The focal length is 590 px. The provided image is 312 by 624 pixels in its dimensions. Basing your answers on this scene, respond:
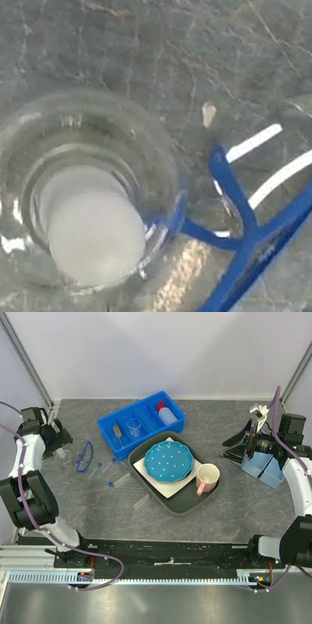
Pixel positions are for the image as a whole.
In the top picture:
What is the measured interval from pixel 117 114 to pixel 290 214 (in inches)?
3.29

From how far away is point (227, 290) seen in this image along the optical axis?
234mm

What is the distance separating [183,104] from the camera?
261mm

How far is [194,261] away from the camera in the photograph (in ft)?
0.896

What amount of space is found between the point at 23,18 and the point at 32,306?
12.3cm

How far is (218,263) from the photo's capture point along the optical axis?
0.275 meters

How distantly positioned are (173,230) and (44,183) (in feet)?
0.293

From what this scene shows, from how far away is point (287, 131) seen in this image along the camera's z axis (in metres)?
0.272

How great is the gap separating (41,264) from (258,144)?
11.2cm

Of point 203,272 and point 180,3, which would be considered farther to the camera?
point 203,272

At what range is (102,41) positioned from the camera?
0.821 ft

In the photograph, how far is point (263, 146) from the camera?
27.1cm

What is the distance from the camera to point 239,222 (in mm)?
274

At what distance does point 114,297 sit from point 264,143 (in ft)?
0.325

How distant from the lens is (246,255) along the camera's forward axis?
0.777 ft

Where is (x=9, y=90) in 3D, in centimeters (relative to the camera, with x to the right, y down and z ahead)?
(-5.9, -2.6, 24.6)

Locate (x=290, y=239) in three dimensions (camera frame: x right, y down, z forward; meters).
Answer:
(0.064, 0.040, 0.276)

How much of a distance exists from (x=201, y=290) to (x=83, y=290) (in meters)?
0.056

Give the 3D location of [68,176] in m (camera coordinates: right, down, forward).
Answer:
(-0.027, 0.006, 0.181)
